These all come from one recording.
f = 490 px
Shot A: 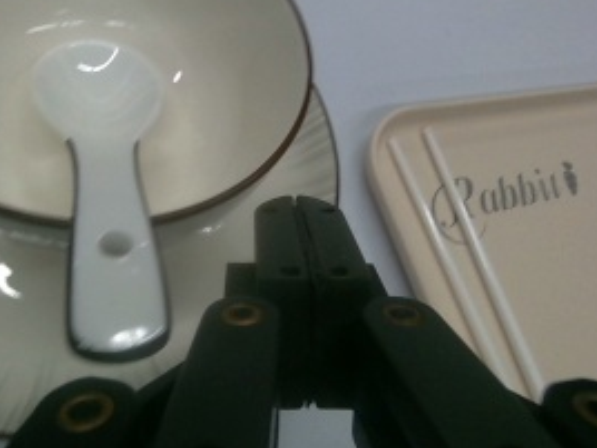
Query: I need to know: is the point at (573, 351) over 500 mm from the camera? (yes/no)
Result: No.
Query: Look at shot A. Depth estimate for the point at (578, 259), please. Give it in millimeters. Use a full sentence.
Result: From where the picture was taken, the point at (578, 259) is about 250 mm away.
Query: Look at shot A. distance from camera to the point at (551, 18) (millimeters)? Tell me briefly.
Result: The depth of the point at (551, 18) is 329 mm.
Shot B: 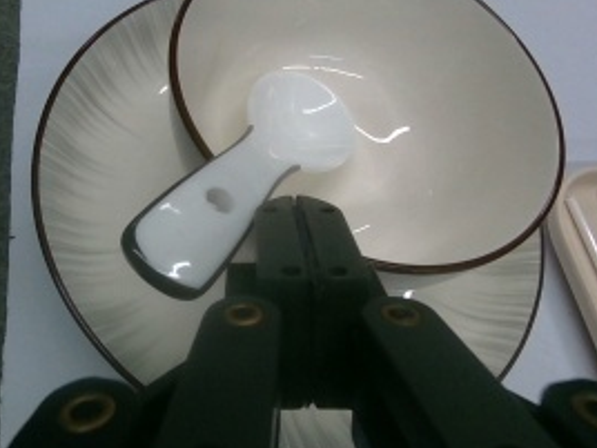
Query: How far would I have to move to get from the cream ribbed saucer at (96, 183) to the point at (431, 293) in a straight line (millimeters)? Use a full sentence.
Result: From the cream ribbed saucer at (96, 183) to the point at (431, 293) it is 131 mm.
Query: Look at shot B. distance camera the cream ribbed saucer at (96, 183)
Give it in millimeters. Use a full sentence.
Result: The cream ribbed saucer at (96, 183) is at a depth of 160 mm.
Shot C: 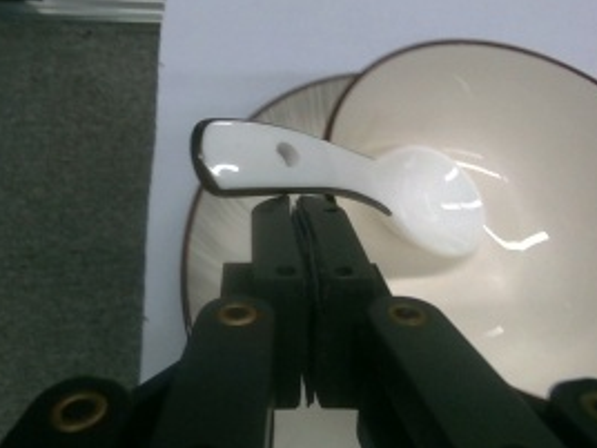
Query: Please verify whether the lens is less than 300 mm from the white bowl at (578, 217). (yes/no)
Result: Yes.
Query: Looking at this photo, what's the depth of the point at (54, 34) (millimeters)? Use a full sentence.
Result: Looking through the camera, the point at (54, 34) is about 1056 mm away.
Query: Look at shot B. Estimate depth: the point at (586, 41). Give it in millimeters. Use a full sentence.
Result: The distance between the lens and the point at (586, 41) is 302 mm.
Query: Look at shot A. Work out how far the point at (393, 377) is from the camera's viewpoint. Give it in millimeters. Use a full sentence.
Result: The image puts the point at (393, 377) at a depth of 63 mm.
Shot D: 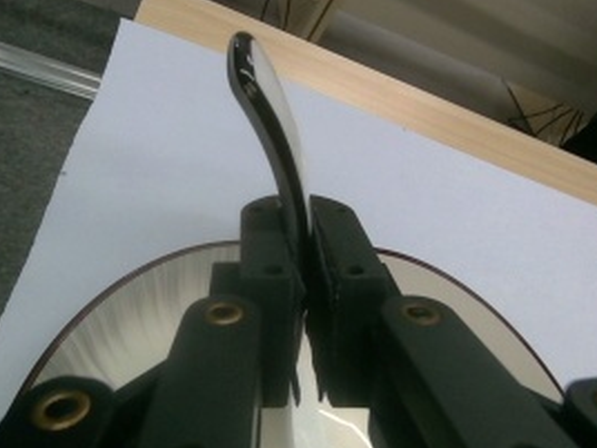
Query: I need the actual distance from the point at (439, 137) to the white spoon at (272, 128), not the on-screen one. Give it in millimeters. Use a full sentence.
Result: Between the point at (439, 137) and the white spoon at (272, 128), the distance is 358 mm.
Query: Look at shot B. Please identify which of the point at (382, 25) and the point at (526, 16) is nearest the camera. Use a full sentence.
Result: Out of the point at (382, 25) and the point at (526, 16), closest to the camera is the point at (382, 25).
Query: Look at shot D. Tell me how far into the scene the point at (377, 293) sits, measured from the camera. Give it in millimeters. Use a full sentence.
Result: From the lens, the point at (377, 293) is about 76 mm away.
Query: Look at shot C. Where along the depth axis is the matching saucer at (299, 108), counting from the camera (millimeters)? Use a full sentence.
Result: As far as I can tell, the matching saucer at (299, 108) is 195 mm from the camera.
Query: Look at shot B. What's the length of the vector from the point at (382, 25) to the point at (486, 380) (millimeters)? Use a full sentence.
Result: Measured point to point, the point at (382, 25) and the point at (486, 380) are 155 mm apart.
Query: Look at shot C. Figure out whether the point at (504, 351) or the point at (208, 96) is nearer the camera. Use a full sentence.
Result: Of the point at (208, 96) and the point at (504, 351), nearest the camera position is the point at (504, 351).
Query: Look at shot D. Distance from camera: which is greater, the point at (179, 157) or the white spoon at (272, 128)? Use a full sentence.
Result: Measured from the camera, the farther of the point at (179, 157) and the white spoon at (272, 128) is the point at (179, 157).
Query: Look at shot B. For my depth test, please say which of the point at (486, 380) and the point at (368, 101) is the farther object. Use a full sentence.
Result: Between the point at (486, 380) and the point at (368, 101), the more distant from the lens is the point at (368, 101).
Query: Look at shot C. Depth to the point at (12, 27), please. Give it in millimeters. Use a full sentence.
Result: The range from the camera to the point at (12, 27) is 1038 mm.
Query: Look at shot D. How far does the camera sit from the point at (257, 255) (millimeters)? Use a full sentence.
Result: The image puts the point at (257, 255) at a depth of 84 mm.
